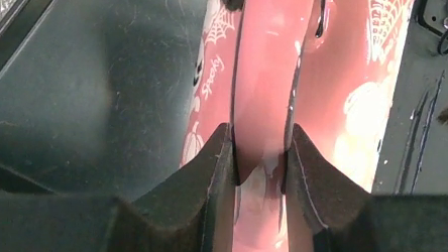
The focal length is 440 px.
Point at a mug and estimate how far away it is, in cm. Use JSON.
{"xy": [352, 30], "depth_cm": 15.0}
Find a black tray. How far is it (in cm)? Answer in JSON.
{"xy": [62, 113], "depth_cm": 32.9}
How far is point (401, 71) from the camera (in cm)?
46.1
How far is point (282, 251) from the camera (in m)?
0.153
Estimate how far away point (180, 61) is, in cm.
36.9
